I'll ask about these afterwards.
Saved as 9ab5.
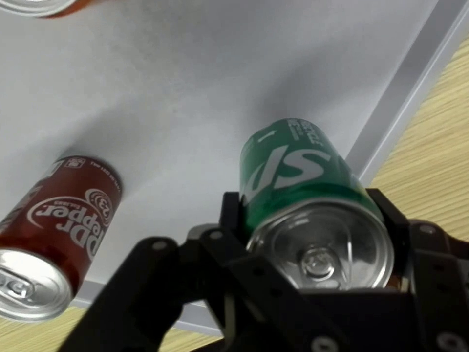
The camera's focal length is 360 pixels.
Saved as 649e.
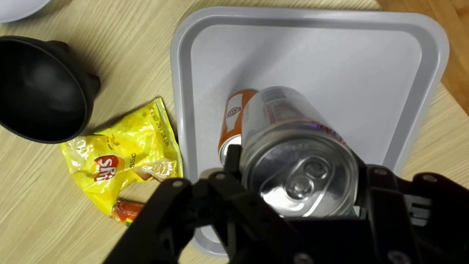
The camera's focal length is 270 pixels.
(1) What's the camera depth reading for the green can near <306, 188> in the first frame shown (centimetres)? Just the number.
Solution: 13.3
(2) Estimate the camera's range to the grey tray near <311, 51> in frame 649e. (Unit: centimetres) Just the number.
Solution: 30.7
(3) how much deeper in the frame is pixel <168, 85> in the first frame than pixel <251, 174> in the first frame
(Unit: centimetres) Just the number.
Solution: 8.0
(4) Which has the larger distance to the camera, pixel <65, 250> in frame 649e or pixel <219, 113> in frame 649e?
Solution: pixel <65, 250> in frame 649e
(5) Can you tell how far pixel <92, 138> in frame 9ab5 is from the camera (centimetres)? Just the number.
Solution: 26.2
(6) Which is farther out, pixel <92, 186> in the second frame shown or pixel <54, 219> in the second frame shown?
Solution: pixel <54, 219> in the second frame shown
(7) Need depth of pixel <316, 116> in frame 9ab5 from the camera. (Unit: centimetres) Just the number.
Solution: 25.6
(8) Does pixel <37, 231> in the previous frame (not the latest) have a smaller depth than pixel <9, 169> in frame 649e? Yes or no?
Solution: Yes.
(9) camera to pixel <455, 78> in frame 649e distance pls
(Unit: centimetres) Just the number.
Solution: 103.4
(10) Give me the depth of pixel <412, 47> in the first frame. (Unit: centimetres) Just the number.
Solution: 23.0
